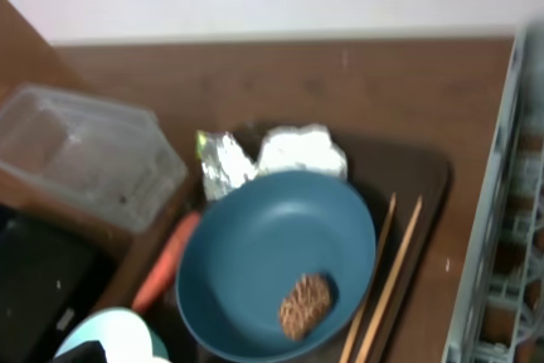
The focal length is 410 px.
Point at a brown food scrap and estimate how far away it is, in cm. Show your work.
Pixel: (306, 303)
Edge pixels: (282, 328), (327, 282)
Size in the image = √((327 - 282)² + (328 - 282)²) = 64 px
Real size ≈ 5.9 cm
Distance = focal length · real size / size in the image = 410 · 5.9 / 64 = 37.8 cm
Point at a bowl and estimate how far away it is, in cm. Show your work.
Pixel: (287, 228)
Edge pixels: (275, 174), (275, 361)
Size in the image = 361 - 174 = 187 px
Real size ≈ 19.3 cm
Distance = focal length · real size / size in the image = 410 · 19.3 / 187 = 42.3 cm
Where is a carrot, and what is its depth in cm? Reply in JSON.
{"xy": [164, 271], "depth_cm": 45.7}
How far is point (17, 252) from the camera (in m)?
0.577
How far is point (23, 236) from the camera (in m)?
0.591
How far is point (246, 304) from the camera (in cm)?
42.6
